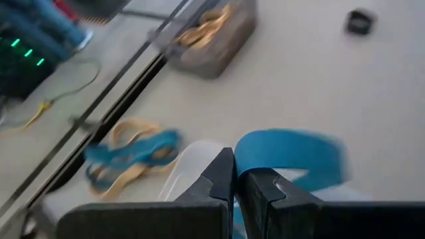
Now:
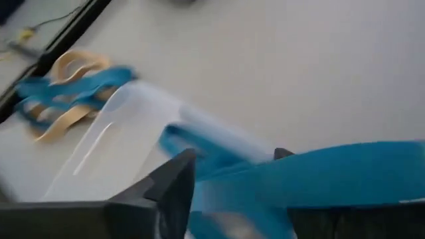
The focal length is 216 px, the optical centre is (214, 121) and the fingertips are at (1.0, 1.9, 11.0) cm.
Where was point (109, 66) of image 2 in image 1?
[162, 130]
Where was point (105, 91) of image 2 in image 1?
[159, 150]
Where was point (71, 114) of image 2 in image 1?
[130, 172]
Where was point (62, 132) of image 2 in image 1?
[119, 189]
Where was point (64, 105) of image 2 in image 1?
[122, 165]
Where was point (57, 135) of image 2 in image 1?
[115, 192]
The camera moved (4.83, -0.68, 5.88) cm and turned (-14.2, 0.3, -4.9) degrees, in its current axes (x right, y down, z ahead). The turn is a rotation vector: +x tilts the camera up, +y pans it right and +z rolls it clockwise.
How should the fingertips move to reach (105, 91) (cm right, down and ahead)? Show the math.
In image 1: (159, 150)
Lens distortion: small
With the camera's turn undone = (159, 150) rotated by (14.2, -0.3, 4.9) degrees = (158, 91)
Disparity in x = 158 - 105 = 53 px
Pixels from centre = 158 - 214 = -56 px
Depth = (focal length × move right - pixels from centre × move ahead) / disparity = (216 × 4.83 - (-56) × 5.88) / 53 = (1043.28 - (-329.28)) / 53 = 1372.56 / 53 = 25.9 cm
Right of the camera = (x - centre x) × depth / focal length = (105 - 214) × 25.9 / 216 = -13.1 cm
Down from the camera = (y - centre y) × depth / focal length = (91 - 121) × 25.9 / 216 = -3.6 cm
Offset = (right, down, depth) - fingertips = (-13.1, -3.6, 25.9) - (1.0, 1.9, 11.0) = (-14.1, -5.5, 14.9) cm
Would closing now pinch that exact spot? no
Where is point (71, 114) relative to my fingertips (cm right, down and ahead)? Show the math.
In image 1: (130, 172)
Lens distortion: small
With the camera's turn undone = (130, 172) rotated by (14.2, -0.3, 4.9) degrees = (129, 110)
Disparity in x = 129 - 71 = 58 px
Pixels from centre = 129 - 214 = -85 px
Depth = (focal length × move right - pixels from centre × move ahead) / disparity = (216 × 4.83 - (-85) × 5.88) / 58 = (1043.28 - (-499.8)) / 58 = 1543.08 / 58 = 26.6 cm
Right of the camera ≈ -17.9 cm
Down from the camera ≈ -0.9 cm
Offset = (right, down, depth) - fingertips = (-17.9, -0.9, 26.6) - (1.0, 1.9, 11.0) = (-18.9, -2.8, 15.6) cm
Would closing now pinch that exact spot? no
